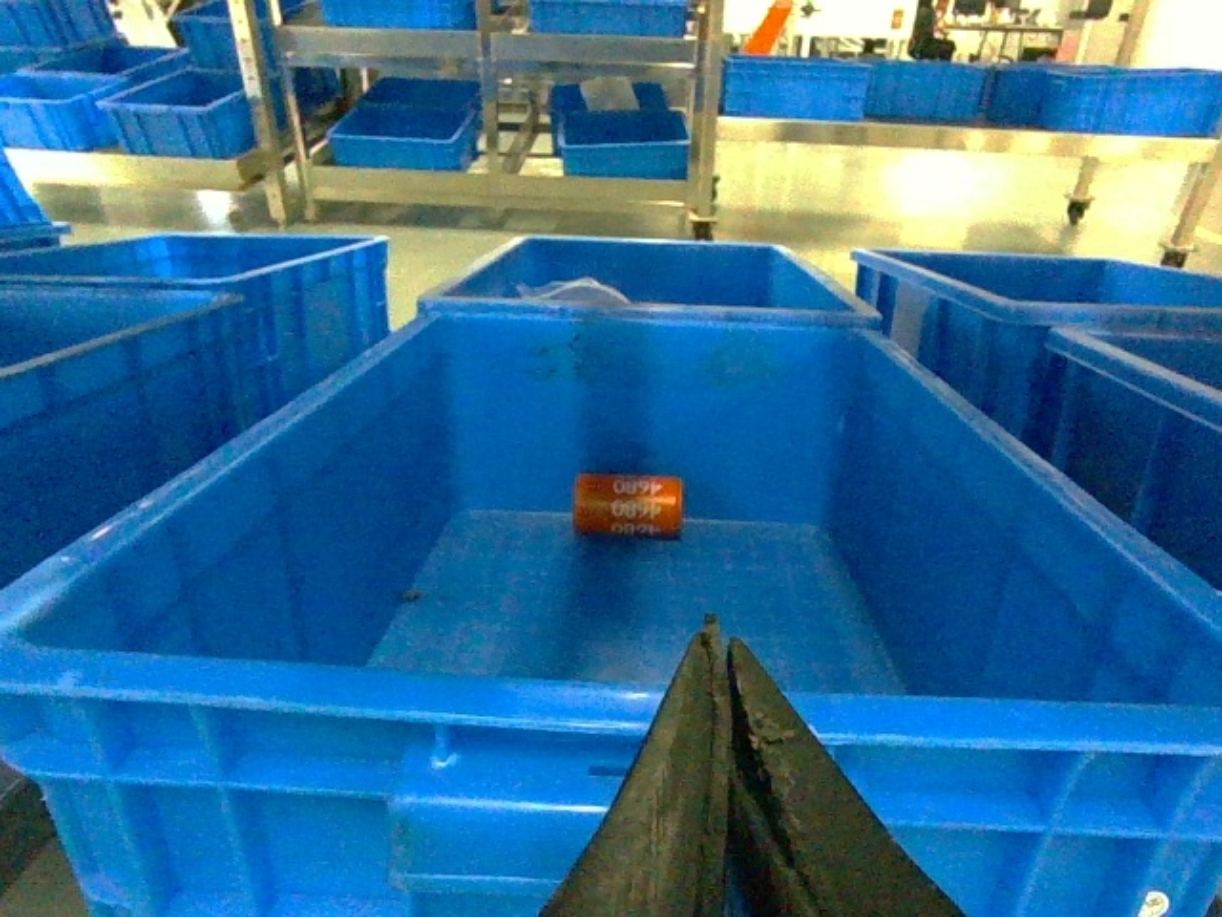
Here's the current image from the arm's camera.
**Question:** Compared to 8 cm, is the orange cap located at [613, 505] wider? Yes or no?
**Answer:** no

